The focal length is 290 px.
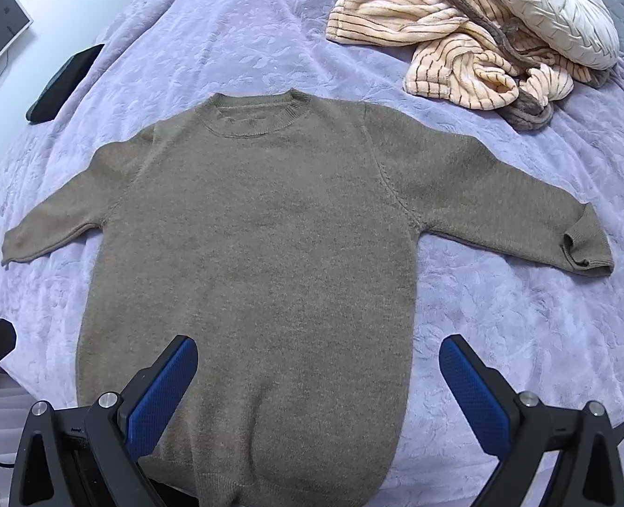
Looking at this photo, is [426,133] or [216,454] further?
[426,133]

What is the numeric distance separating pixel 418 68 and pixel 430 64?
0.026 metres

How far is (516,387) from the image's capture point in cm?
22.1

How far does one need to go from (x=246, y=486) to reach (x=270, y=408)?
0.093 meters

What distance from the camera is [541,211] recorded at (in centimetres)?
28.6

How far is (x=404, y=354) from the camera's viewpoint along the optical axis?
257 millimetres

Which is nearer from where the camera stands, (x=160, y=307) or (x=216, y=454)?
(x=216, y=454)

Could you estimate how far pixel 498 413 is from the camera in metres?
0.060

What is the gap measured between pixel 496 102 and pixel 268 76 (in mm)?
364

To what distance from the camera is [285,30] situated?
1.487 ft

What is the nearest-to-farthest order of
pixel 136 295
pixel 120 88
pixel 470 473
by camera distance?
pixel 470 473 → pixel 136 295 → pixel 120 88

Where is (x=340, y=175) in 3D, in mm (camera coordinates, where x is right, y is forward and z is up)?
(33, 336, 94)

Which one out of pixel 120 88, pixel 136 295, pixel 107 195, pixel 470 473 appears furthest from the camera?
pixel 120 88

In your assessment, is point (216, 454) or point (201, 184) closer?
point (216, 454)

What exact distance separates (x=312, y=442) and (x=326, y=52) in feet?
1.883

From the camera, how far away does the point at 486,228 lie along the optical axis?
0.960 ft

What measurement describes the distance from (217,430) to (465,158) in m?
0.421

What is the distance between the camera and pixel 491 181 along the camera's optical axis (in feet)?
1.024

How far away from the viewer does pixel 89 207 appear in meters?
0.365

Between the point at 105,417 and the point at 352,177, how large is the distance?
1.071 ft

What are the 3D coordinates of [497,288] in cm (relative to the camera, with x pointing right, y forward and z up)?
(20.3, 26.8, -3.8)

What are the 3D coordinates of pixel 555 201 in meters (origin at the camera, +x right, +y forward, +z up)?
(0.334, 0.287, 0.073)

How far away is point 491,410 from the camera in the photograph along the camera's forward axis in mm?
63
